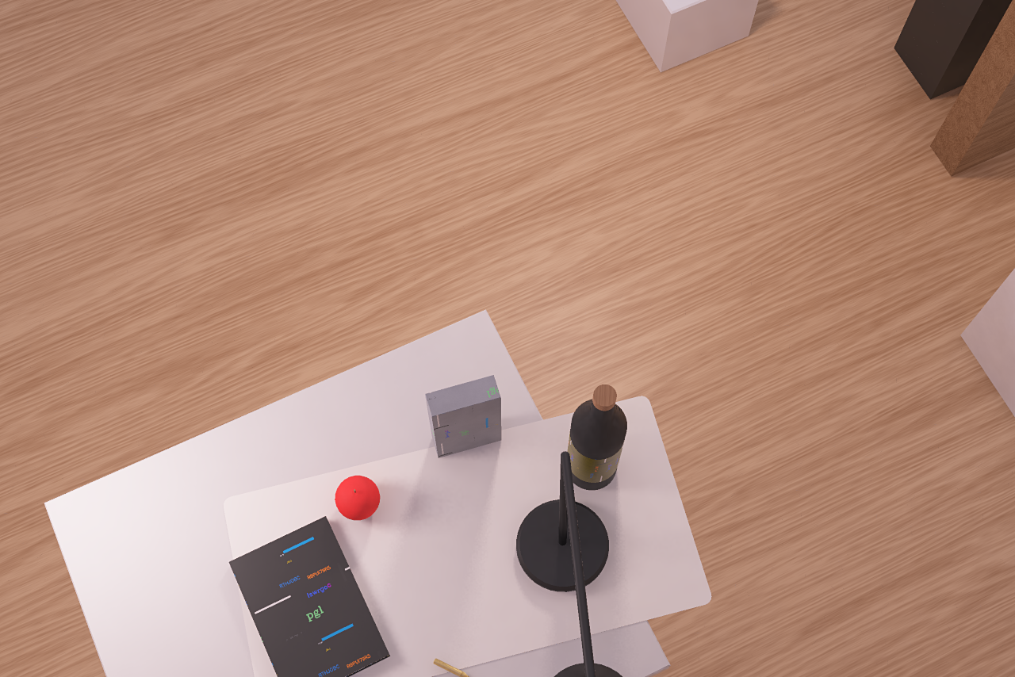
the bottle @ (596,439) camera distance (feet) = 5.8
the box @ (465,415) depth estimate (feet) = 6.0
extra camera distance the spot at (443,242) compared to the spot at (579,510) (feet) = 3.5
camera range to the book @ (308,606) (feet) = 6.1
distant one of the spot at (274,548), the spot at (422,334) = spot at (422,334)
